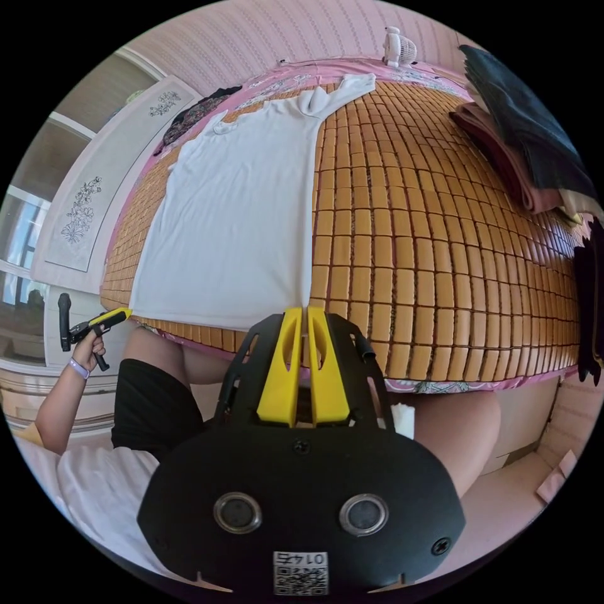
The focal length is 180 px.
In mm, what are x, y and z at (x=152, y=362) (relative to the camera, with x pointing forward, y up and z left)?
(306, -125, 344)

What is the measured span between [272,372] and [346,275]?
0.142 meters

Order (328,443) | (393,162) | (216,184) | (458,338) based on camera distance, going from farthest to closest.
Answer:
(216,184) > (393,162) > (458,338) > (328,443)

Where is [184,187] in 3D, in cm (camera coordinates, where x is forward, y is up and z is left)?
(32.8, 30.5, 30.1)

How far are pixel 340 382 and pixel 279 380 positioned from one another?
0.085 ft

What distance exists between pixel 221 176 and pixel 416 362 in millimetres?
454

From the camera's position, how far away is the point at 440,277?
153 millimetres

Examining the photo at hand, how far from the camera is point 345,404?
6.0 cm

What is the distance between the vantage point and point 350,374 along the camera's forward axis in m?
0.071

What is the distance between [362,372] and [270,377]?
4.0 centimetres

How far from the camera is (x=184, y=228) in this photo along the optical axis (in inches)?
11.31

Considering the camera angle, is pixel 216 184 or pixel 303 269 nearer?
pixel 303 269

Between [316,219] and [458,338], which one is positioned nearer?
[458,338]

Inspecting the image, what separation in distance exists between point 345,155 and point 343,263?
0.615ft

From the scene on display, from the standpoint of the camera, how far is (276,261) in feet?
0.694

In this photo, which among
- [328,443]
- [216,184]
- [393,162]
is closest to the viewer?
[328,443]

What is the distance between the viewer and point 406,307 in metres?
0.162

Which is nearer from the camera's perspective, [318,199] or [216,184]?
[318,199]

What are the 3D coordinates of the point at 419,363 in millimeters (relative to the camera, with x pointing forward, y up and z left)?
(152, -58, -121)

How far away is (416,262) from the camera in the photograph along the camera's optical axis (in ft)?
0.535

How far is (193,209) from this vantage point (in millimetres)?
290

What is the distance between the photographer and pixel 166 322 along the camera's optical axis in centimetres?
27.5

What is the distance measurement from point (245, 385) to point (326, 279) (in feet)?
0.486
